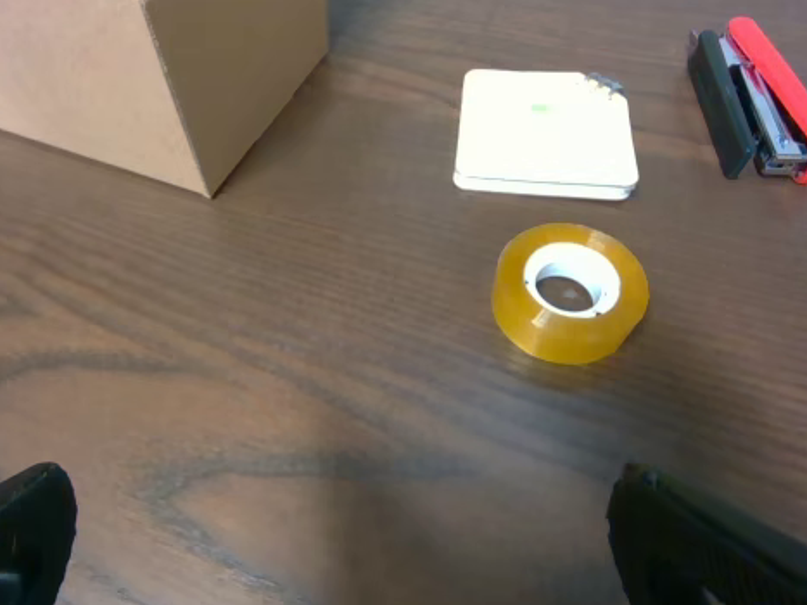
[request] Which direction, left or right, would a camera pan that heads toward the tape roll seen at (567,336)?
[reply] right
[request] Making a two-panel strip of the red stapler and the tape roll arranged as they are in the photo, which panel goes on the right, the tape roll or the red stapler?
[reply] the red stapler
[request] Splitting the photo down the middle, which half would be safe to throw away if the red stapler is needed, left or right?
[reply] left
